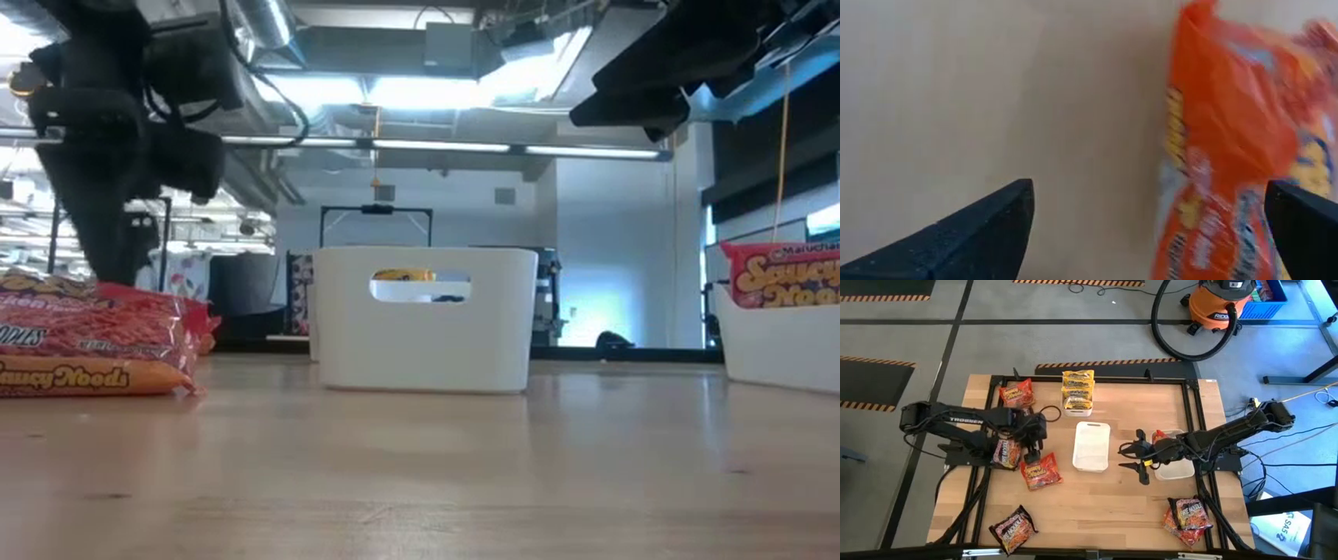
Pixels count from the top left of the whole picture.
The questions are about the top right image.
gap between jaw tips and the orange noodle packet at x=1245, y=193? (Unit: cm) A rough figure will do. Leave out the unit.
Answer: 4
